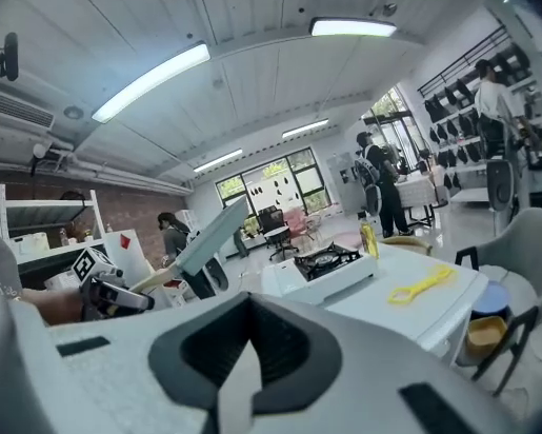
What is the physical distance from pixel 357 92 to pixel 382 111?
410.4cm

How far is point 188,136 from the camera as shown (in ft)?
8.697

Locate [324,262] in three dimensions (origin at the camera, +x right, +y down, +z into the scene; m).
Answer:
(0.205, 0.173, 0.584)

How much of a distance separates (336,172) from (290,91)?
2.974 meters

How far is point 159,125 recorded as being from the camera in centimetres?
196.4

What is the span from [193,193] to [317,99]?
4.149 m

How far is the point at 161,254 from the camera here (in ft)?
9.696

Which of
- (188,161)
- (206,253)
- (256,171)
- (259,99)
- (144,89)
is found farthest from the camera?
(256,171)

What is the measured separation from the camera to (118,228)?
6.591ft

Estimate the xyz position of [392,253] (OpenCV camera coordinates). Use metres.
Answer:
(0.533, 0.157, 0.610)

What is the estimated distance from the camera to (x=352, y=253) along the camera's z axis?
558 mm

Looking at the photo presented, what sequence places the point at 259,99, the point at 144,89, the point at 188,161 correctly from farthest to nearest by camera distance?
the point at 188,161 → the point at 259,99 → the point at 144,89

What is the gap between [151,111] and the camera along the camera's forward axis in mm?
1599

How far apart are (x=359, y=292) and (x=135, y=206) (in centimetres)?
372.2

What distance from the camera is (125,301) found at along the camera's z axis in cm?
21.2

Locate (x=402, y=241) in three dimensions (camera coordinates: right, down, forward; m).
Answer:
(0.836, 0.154, 0.863)

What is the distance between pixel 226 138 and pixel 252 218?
2.335 metres

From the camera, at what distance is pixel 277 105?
2.863 meters

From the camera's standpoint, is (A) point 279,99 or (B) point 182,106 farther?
(A) point 279,99

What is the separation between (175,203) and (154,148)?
2.185m

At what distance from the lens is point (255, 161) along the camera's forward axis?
15.104ft

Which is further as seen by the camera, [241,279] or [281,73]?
[241,279]

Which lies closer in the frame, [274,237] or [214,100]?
[214,100]
